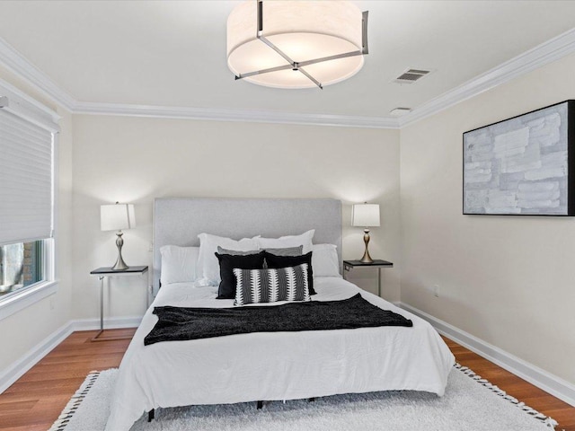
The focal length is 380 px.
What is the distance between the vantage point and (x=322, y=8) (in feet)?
5.24

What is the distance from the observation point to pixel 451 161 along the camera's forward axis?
13.2 feet

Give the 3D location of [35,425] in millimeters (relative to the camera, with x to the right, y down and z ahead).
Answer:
(-1614, 1344, 2438)

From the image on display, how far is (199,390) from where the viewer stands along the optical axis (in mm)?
2363

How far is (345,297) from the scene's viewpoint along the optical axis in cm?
343

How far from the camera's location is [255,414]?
8.27 feet

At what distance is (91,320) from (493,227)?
4.36 metres

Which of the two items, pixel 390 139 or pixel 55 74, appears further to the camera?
pixel 390 139

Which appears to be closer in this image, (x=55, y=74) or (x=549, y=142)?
(x=549, y=142)

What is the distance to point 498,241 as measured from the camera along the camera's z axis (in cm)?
338

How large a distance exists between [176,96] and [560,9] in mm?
3276

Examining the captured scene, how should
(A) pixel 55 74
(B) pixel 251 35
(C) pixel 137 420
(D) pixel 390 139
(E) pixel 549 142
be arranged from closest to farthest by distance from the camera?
(B) pixel 251 35 → (C) pixel 137 420 → (E) pixel 549 142 → (A) pixel 55 74 → (D) pixel 390 139

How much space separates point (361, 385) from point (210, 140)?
3.22 meters

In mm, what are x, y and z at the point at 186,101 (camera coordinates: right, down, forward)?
(-1109, -1247, 4176)

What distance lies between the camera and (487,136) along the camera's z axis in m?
3.45

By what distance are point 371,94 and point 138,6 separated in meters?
2.43

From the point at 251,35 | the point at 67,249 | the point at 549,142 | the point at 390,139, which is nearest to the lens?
the point at 251,35

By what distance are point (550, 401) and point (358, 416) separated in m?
1.43

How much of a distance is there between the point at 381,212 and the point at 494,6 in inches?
118

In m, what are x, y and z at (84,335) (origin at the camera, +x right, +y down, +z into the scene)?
(-2.23, 1.32, 4.18)

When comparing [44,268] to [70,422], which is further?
[44,268]

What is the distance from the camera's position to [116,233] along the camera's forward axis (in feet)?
14.5

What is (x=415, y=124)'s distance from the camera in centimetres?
470
